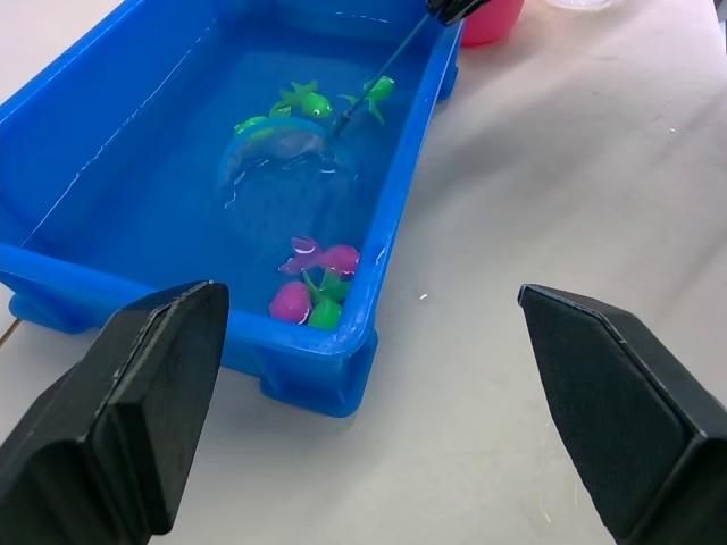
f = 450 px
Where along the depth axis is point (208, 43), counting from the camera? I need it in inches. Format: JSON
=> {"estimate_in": 12.1}
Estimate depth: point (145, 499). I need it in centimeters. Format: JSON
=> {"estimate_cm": 6.2}
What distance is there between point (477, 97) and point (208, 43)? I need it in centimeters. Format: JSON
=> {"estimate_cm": 19.7}
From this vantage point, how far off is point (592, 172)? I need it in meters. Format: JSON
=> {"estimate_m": 0.295}
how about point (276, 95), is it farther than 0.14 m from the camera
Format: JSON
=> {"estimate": true}
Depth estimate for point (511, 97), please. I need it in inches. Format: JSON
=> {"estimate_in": 13.1}
